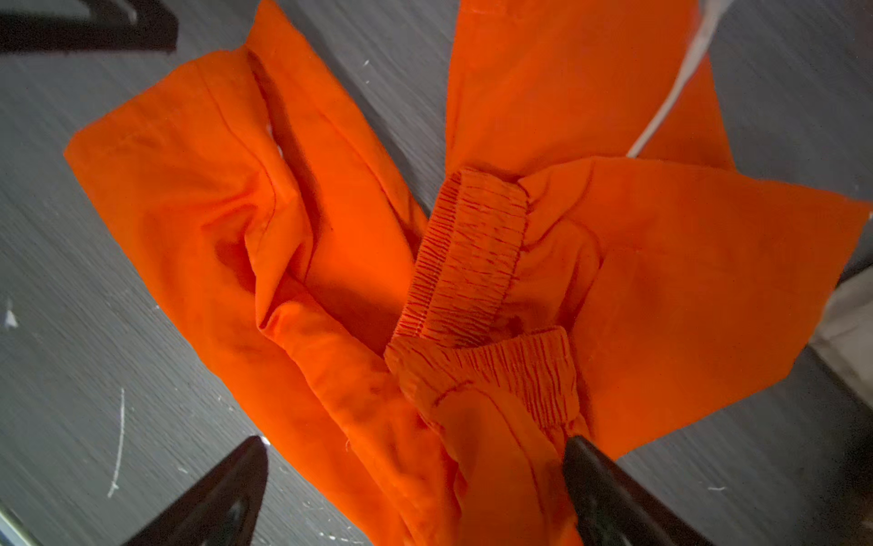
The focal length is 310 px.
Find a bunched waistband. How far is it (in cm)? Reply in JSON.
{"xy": [467, 264], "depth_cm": 18.3}
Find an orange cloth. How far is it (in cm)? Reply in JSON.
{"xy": [283, 213], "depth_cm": 19.3}
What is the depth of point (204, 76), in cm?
18.5
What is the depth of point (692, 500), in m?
0.223
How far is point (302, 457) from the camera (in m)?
0.182
